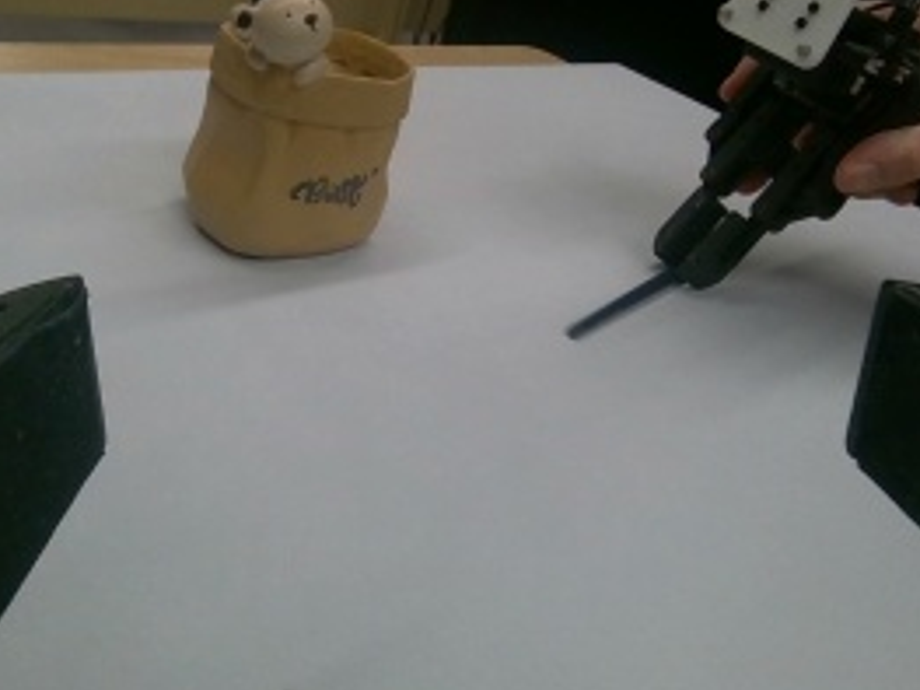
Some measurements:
1. Which is nearer to the camera, would you say: the tan bag-shaped cup or the thin dark paintbrush?
Weighing the tan bag-shaped cup against the thin dark paintbrush for camera distance, the nearer is the tan bag-shaped cup.
2. How wide is the tan bag-shaped cup, so I know how far to open the claw? Roughly is fine.
To fit around the tan bag-shaped cup, the fingers should spread 7 cm.
